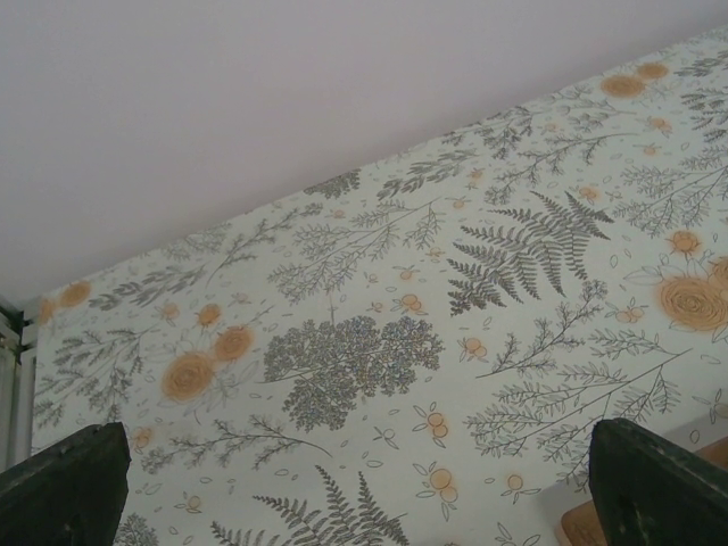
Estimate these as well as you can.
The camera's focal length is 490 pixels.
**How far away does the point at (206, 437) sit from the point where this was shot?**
around 33.3 cm

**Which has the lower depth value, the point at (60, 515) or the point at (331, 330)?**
the point at (60, 515)

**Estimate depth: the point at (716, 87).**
around 48.0 cm

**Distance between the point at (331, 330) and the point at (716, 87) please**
around 43.8 cm

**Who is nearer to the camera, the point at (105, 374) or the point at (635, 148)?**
the point at (105, 374)

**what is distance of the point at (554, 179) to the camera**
around 43.7 cm

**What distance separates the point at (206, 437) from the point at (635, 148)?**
around 43.0 cm

